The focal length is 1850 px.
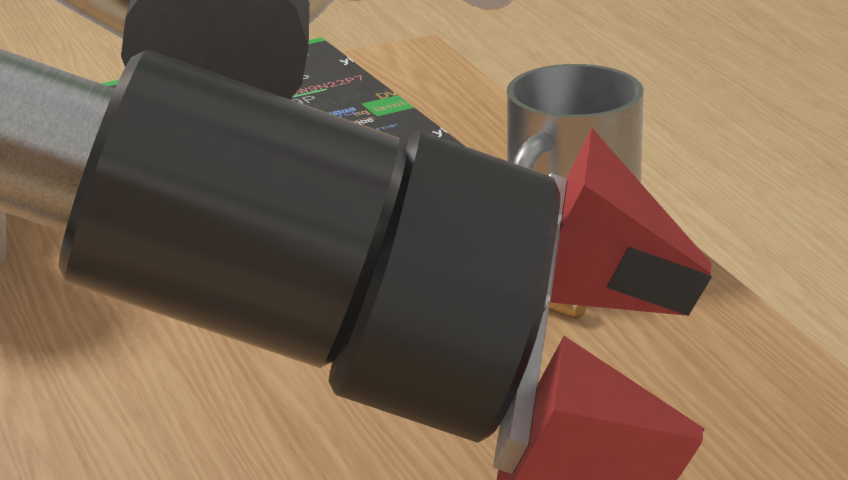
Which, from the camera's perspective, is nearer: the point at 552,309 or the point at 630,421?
the point at 630,421

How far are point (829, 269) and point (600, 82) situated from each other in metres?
1.60

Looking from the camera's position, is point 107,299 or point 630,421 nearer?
point 630,421

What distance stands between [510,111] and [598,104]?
0.06 metres

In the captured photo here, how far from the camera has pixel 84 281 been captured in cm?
49.4

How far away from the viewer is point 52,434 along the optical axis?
0.80 meters

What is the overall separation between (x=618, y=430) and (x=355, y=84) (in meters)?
0.65

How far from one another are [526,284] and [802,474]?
311 millimetres

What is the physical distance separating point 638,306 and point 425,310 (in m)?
0.10

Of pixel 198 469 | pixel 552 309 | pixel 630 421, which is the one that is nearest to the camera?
pixel 630 421

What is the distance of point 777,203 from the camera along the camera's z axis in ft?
8.74

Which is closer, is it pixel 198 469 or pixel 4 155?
pixel 4 155

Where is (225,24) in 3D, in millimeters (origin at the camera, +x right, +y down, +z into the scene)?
(-59, -64, 547)

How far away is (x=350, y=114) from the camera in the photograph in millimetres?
1063

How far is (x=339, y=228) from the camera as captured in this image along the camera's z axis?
48.0 centimetres

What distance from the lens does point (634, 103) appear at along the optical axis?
0.91 m

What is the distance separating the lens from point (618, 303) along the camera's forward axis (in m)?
0.55

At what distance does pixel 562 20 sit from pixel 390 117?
2.32m

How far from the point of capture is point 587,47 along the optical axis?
321.8cm

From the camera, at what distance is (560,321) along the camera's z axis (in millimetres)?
872

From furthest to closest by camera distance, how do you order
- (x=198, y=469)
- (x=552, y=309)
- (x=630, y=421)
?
(x=552, y=309) > (x=198, y=469) > (x=630, y=421)

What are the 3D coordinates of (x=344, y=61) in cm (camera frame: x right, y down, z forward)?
(-4.9, -10.9, 113.5)

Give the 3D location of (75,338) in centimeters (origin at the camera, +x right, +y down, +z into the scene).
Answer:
(-16.4, 4.6, 87.1)
